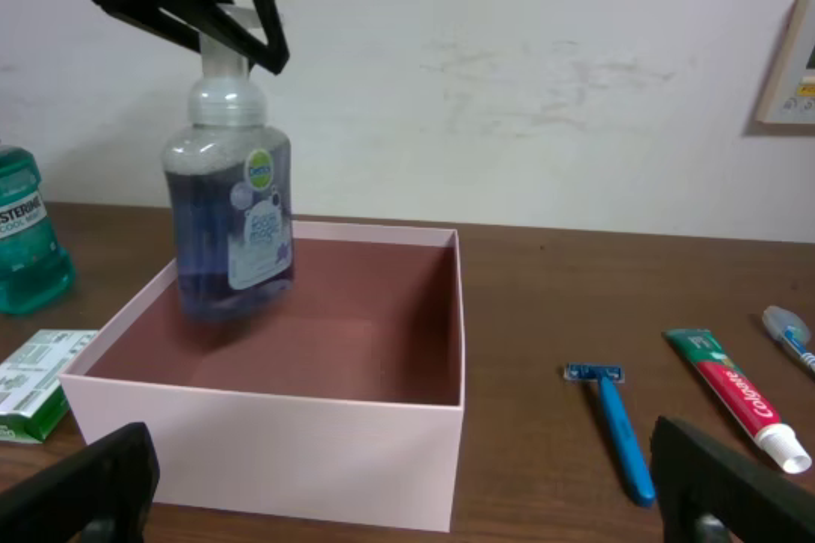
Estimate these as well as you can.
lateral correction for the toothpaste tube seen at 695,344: right
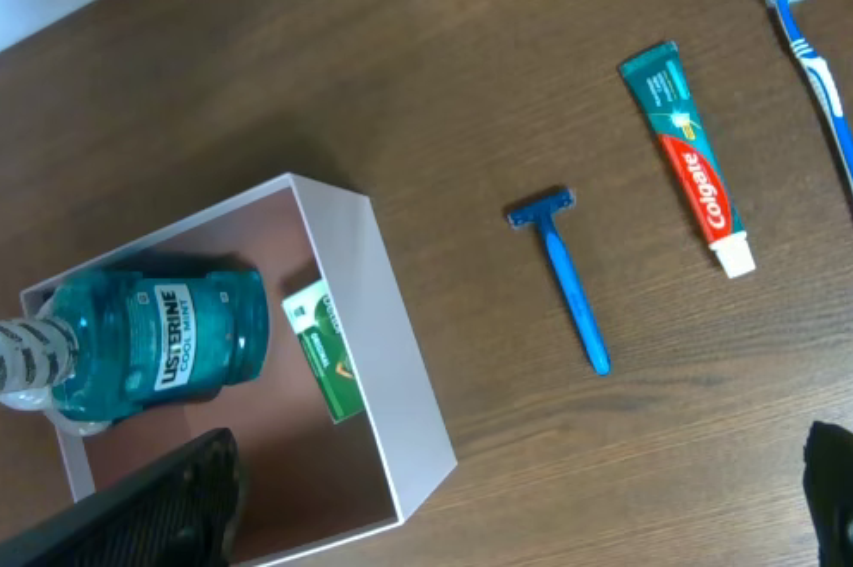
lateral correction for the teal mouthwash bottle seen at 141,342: left
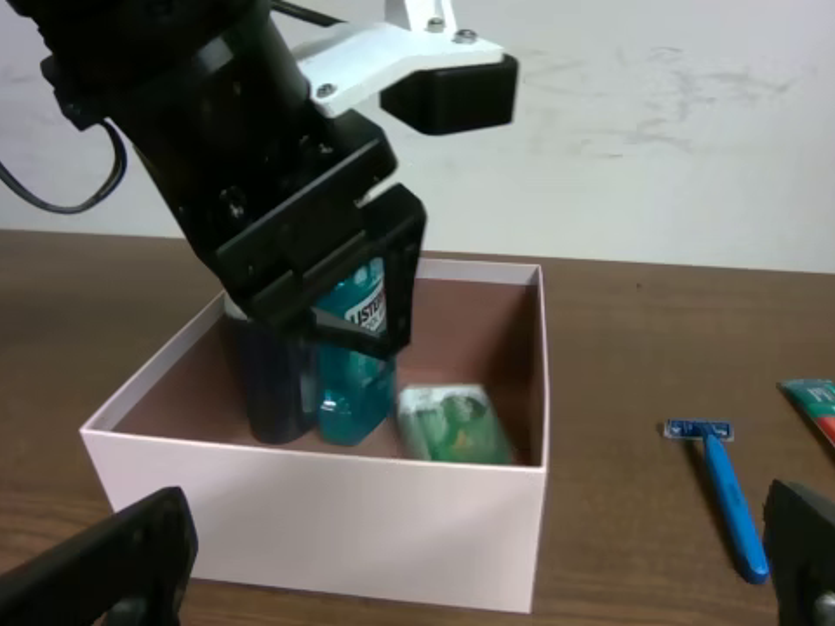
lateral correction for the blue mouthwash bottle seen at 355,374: left
